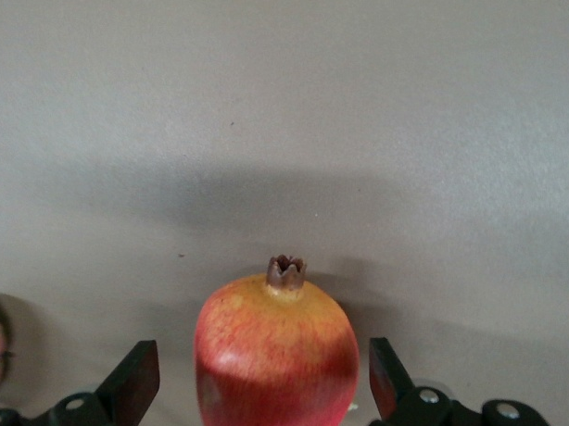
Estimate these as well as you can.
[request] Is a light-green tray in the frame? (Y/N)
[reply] N.
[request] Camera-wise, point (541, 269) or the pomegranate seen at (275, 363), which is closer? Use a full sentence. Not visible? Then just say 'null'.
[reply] In the comparison between point (541, 269) and the pomegranate seen at (275, 363), the closer to the camera is the pomegranate seen at (275, 363).
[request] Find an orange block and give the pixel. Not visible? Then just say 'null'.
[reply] null
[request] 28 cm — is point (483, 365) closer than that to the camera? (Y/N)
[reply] Y.
